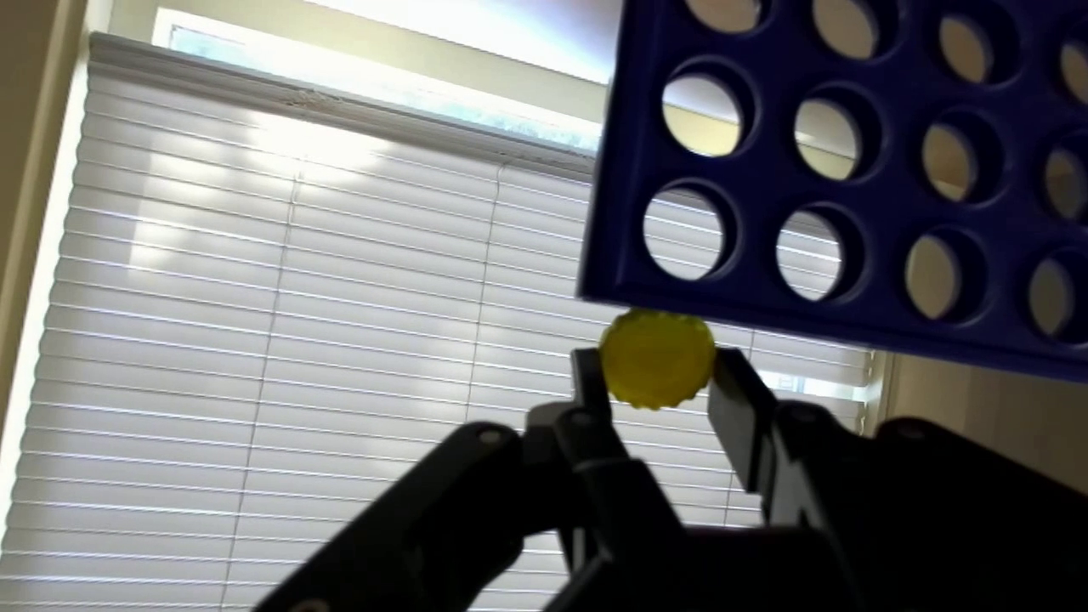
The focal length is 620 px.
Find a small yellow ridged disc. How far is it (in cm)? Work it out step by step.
Position in the image: (655, 342)
Edges: (599, 353), (711, 368)
Apparent span = √((711 - 599)² + (368 - 353)²) = 113 px
Actual span ≈ 2.9 cm
Depth = focal length · actual span / apparent span = 620 · 2.9 / 113 = 15.9 cm
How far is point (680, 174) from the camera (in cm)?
15.9
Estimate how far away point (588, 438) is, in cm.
11.8
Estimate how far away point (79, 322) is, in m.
0.54
